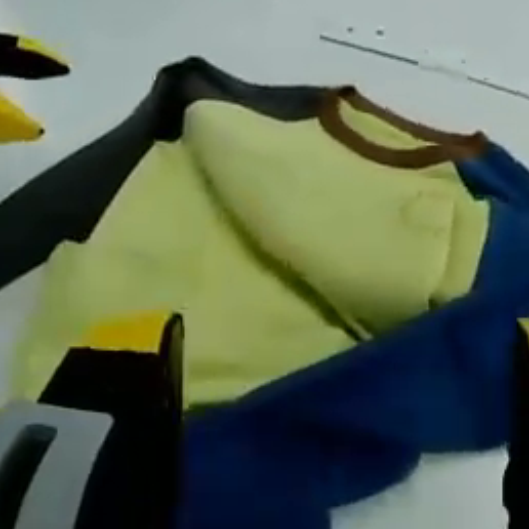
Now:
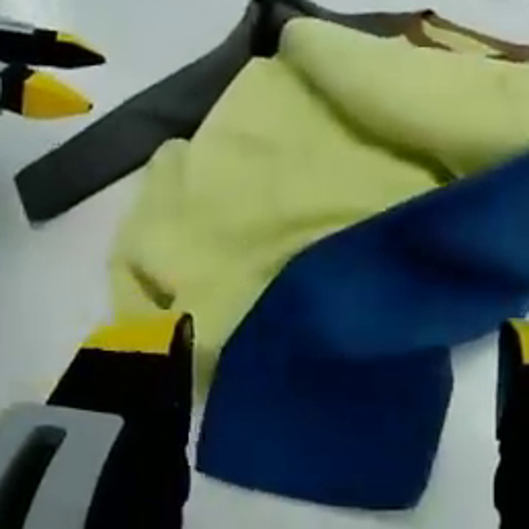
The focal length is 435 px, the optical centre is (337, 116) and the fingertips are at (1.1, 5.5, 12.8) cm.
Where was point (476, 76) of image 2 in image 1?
[381, 201]
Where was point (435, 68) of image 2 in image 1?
[337, 184]
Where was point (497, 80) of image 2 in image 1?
[402, 210]
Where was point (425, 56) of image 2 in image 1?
[329, 166]
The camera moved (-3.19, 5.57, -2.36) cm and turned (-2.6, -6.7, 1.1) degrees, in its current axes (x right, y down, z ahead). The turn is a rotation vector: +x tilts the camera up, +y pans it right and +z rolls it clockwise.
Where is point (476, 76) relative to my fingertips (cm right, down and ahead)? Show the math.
Same point in image 1: (381, 201)
Lens distortion: small
With the camera's turn undone = (381, 201) rotated by (2.6, 6.7, -1.1) degrees = (434, 181)
Shift in y = 181 − 76 = 105 px
Pixels from centre = 181 − 116 = 65 px
Depth = (focal length × move down − pixels from centre × move ahead) ÷ shift = (435 × 5.57 − 65 × (-2.36)) ÷ 105 = (2422.95 − (-153.4)) ÷ 105 = 2576.35 ÷ 105 = 24.5 cm
Right of the camera ≈ 8.1 cm
Down from the camera ≈ -2.3 cm
Offset = (right, down, depth) − fingertips = (8.1, -2.3, 24.5) − (1.1, 5.5, 12.8) = (7.0, -7.8, 11.7) cm
Between the fingers? no
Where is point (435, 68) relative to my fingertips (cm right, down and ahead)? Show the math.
Same point in image 1: (337, 184)
Lens distortion: small
With the camera's turn undone = (337, 184) rotated by (2.6, 6.7, -1.1) degrees = (389, 164)
Shift in y = 164 − 68 = 96 px
Pixels from centre = 164 − 116 = 48 px
Depth = (focal length × move down − pixels from centre × move ahead) ÷ shift = (435 × 5.57 − 48 × (-2.36)) ÷ 96 = (2422.95 − (-113.28)) ÷ 96 = 2536.23 ÷ 96 = 26.4 cm
Right of the camera ≈ 6.1 cm
Down from the camera ≈ -3.0 cm
Offset = (right, down, depth) − fingertips = (6.1, -3.0, 26.4) − (1.1, 5.5, 12.8) = (5.0, -8.5, 13.6) cm
Between the fingers? no
